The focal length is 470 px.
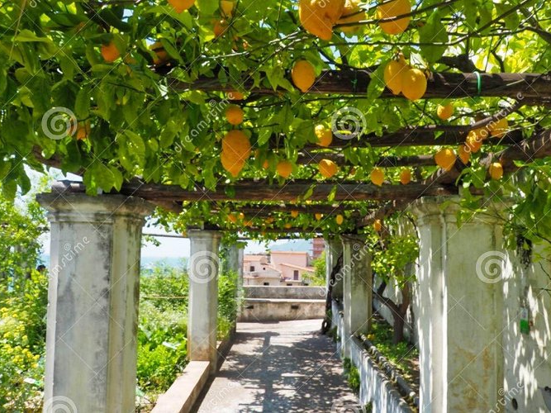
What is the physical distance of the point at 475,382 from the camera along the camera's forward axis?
3933 mm

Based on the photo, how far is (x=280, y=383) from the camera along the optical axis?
845 centimetres

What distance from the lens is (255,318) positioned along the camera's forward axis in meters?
16.9

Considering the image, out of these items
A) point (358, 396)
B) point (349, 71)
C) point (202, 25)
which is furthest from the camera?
point (358, 396)

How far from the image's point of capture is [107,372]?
3.78 meters

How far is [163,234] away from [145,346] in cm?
426

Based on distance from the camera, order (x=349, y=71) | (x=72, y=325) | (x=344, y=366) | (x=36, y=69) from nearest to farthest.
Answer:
(x=36, y=69), (x=349, y=71), (x=72, y=325), (x=344, y=366)

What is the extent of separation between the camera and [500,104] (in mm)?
2988

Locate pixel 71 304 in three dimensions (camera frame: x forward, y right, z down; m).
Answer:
(3.75, -1.64, 0.79)

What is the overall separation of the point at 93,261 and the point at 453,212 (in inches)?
121

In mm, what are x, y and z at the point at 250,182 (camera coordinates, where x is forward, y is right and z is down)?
(4618, -245, -241)

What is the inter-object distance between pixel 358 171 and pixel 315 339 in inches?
384

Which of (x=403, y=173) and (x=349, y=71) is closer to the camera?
(x=349, y=71)

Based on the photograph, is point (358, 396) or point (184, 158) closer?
point (184, 158)

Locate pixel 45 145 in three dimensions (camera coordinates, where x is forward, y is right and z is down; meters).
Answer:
(2.03, -1.00, -0.26)

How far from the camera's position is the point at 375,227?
22.5 ft

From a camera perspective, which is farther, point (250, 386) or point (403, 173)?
point (250, 386)

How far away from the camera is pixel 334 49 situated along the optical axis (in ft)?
7.21

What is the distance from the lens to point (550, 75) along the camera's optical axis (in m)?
1.95

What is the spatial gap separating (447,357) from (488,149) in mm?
1765

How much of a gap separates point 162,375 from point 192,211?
9.63 feet

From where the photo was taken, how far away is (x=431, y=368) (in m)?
4.13

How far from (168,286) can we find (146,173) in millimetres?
11803
